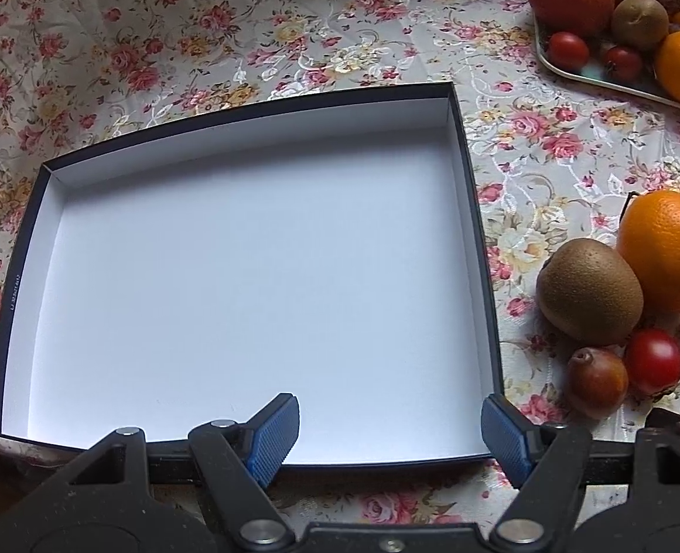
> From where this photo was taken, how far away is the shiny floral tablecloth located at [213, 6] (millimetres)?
Looks like 341 mm.
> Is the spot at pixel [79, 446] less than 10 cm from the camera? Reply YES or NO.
NO
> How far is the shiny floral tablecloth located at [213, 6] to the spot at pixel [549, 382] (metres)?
It comes to 0.409 m.
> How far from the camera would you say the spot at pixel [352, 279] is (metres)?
About 0.249 m.
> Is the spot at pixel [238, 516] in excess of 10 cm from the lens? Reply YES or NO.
NO
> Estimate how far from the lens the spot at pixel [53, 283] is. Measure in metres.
Somewhere near 0.294 m.
